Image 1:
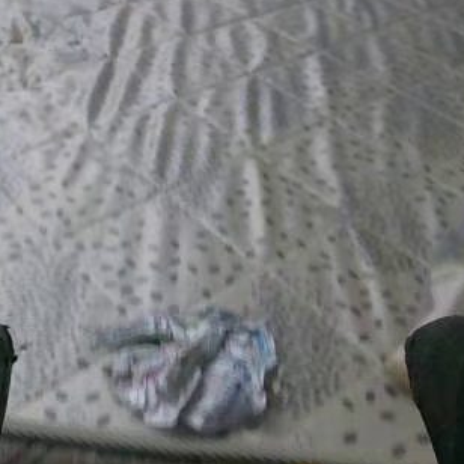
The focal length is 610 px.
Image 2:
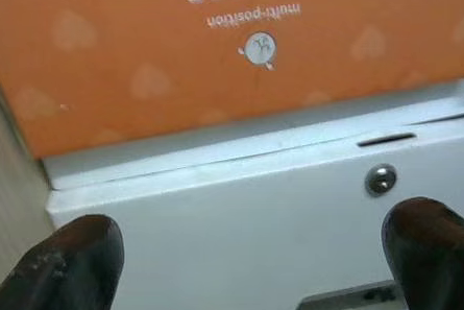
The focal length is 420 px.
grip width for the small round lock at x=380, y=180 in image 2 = 0.8 inches
